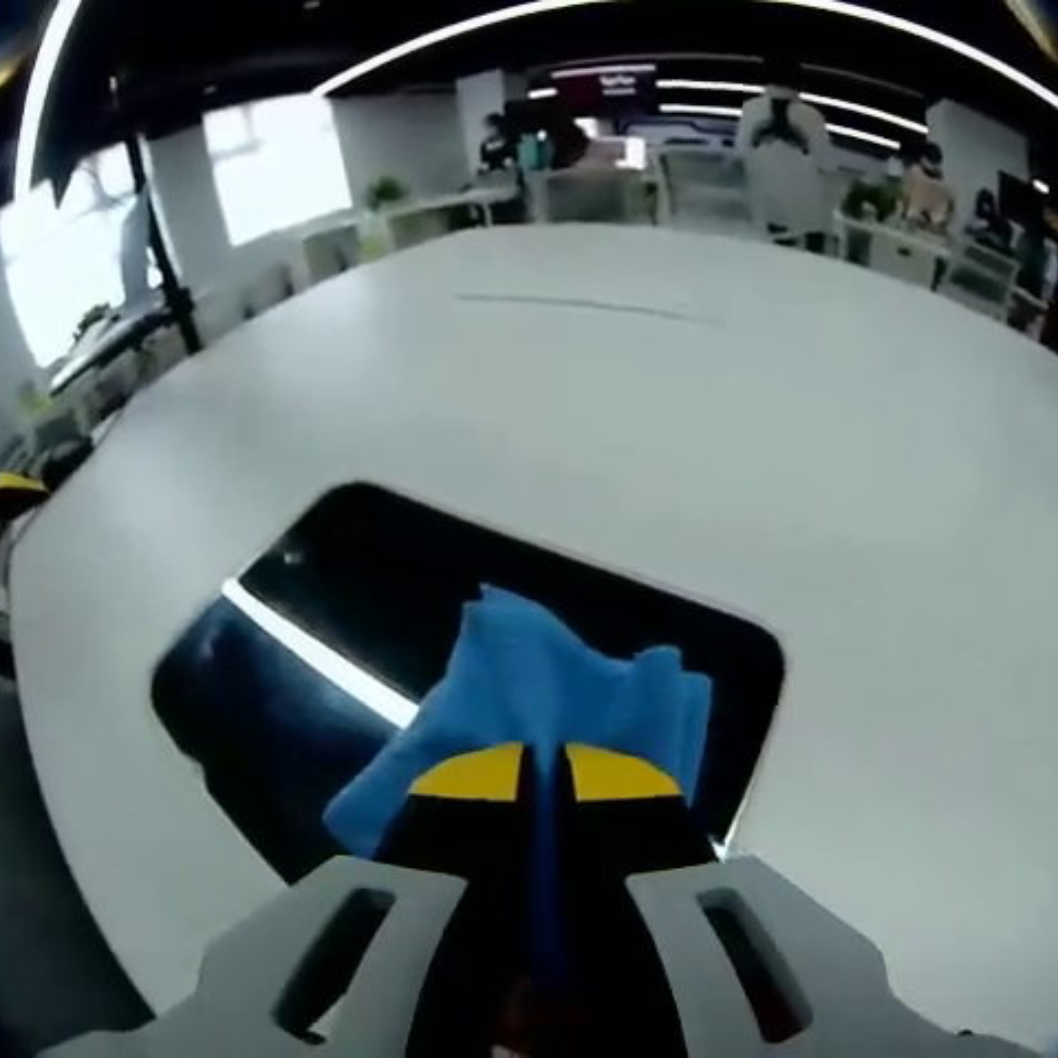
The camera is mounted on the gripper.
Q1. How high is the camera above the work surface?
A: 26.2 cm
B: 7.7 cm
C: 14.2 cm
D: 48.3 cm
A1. C

